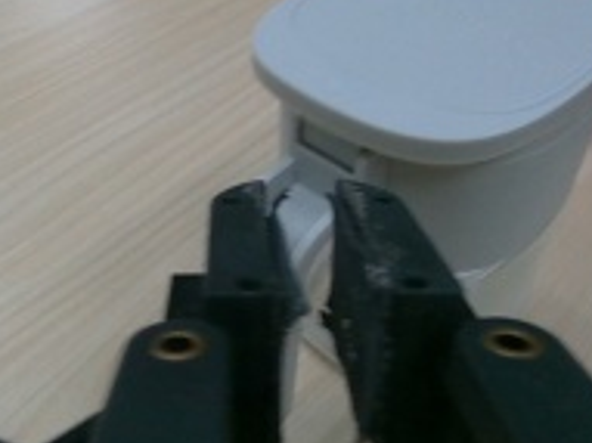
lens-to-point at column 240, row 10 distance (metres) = 0.402
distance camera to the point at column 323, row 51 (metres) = 0.154
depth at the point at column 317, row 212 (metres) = 0.149
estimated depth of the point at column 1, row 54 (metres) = 0.369
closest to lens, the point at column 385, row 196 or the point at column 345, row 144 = point at column 385, row 196
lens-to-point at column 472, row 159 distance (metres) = 0.138
